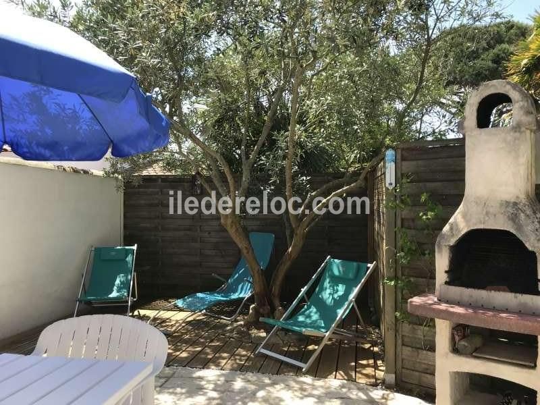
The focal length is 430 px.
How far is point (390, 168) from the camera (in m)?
3.727
